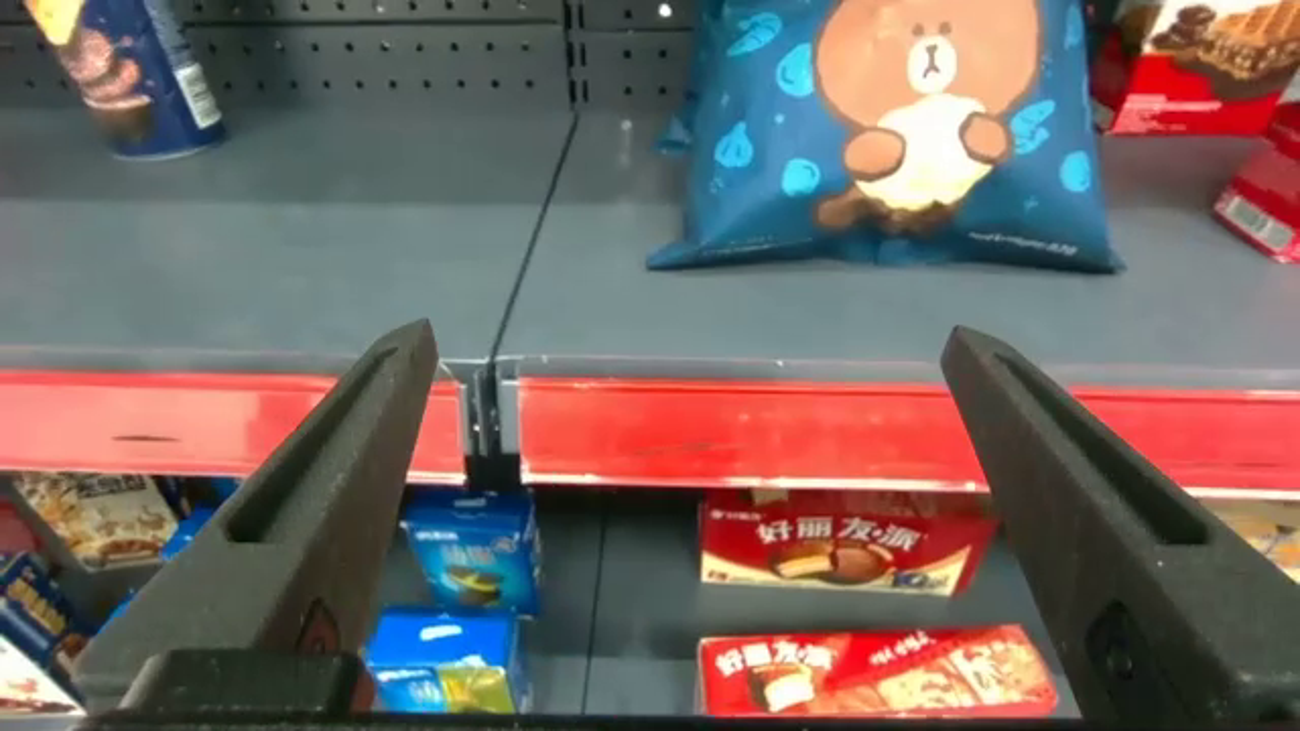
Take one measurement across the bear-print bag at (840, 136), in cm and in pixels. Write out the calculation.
Actual span ≈ 16.0 cm
Endpoints: (695, 136), (1093, 136)
Span in the image = 1093 - 695 = 398 px
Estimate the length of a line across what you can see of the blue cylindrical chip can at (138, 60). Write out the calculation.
Actual span ≈ 6.3 cm
Endpoints: (82, 94), (181, 35)
Span in the image = √((181 - 82)² + (94 - 35)²) = 115 px
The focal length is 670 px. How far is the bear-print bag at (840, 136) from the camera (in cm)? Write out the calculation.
Depth = focal length × actual span / span in the image = 670 × 16.0 / 398 = 26.9 cm
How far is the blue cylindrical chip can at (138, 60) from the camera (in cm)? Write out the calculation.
Depth = focal length × actual span / span in the image = 670 × 6.3 / 115 = 36.7 cm
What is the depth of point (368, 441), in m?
0.093
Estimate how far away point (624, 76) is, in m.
0.451
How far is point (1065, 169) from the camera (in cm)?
26.8
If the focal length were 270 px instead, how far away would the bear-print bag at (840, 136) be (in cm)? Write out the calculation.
Depth = focal length × actual span / span in the image = 270 × 16.0 / 398 = 10.9 cm
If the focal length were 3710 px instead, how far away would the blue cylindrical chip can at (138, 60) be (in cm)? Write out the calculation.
Depth = focal length × actual span / span in the image = 3710 × 6.3 / 115 = 203.2 cm
